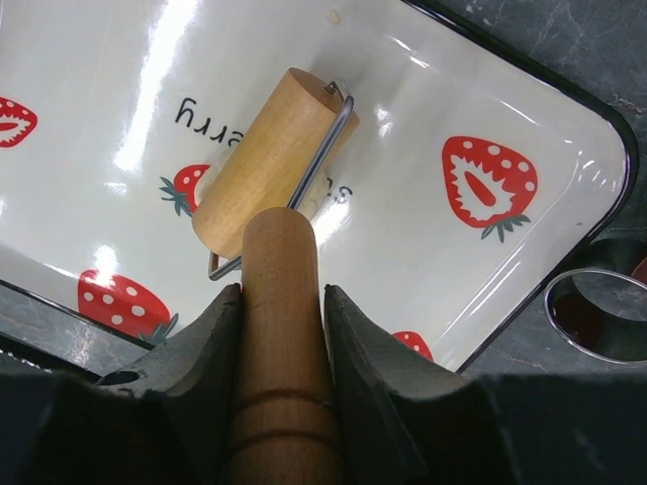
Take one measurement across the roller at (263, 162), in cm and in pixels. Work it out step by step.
True span ≈ 3.4 cm
Opposite edges: (238, 145), (296, 185)
Span in the image = sqrt((296 - 238)^2 + (185 - 145)^2) = 70 px
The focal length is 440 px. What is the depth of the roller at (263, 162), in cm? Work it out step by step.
Depth = focal length * true span / span in the image = 440 * 3.4 / 70 = 21.4 cm
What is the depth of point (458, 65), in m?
0.212
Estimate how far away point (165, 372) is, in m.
0.077
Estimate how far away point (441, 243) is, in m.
0.259
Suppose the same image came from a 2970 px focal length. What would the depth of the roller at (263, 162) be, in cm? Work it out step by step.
Depth = focal length * true span / span in the image = 2970 * 3.4 / 70 = 144.3 cm
